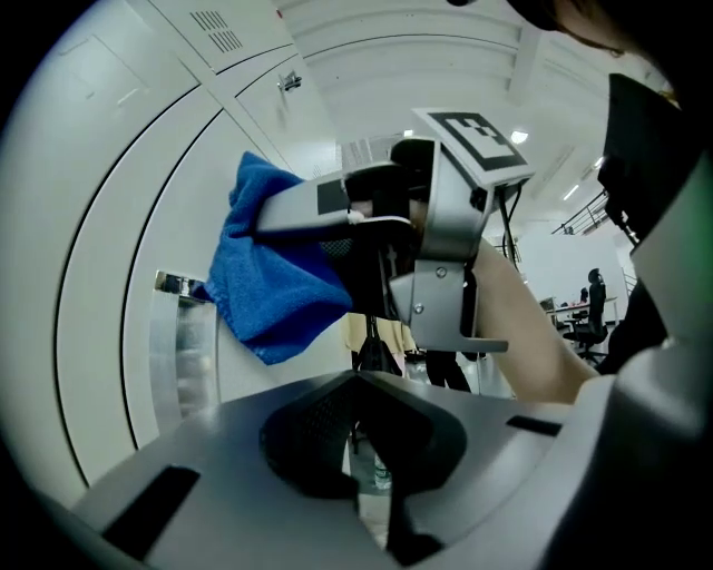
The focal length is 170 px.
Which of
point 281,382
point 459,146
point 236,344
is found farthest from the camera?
point 281,382

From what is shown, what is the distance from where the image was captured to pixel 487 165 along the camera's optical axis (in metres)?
0.07

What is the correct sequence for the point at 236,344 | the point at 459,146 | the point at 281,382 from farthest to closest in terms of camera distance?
1. the point at 281,382
2. the point at 236,344
3. the point at 459,146

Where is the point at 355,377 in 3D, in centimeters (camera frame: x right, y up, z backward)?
(0.0, -4.6, -8.0)

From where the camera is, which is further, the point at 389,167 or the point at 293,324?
the point at 293,324

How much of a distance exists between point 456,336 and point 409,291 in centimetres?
4.4

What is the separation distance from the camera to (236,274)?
108 millimetres

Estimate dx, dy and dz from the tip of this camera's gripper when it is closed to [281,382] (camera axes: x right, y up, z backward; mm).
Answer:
(-76, -34, -27)

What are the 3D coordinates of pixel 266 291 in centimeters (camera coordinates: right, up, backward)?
(-6.3, -0.2, -11.3)

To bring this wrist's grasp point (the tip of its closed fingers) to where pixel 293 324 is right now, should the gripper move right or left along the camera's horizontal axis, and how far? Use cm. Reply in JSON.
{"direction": "left", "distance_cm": 5.4}

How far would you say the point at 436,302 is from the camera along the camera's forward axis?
3.96 inches

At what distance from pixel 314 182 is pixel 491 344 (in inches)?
6.56

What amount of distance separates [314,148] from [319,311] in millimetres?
345

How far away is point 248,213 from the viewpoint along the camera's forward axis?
10.7 centimetres

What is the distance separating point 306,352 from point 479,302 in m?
0.18

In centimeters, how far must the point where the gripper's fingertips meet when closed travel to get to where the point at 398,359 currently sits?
122.5

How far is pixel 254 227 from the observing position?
11.3 cm

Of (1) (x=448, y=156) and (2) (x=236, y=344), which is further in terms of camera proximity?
(2) (x=236, y=344)

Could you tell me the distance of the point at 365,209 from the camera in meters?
0.11

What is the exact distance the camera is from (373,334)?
1.00 m

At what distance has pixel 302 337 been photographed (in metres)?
0.13

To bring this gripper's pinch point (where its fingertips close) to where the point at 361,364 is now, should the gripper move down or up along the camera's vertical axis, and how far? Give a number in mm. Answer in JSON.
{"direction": "down", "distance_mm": 383}

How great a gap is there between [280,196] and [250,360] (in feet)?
0.41

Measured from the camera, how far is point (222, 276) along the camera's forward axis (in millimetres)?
106

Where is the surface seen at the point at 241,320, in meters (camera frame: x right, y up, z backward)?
(-0.081, -0.023, -0.106)

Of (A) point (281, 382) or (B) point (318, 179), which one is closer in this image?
(B) point (318, 179)
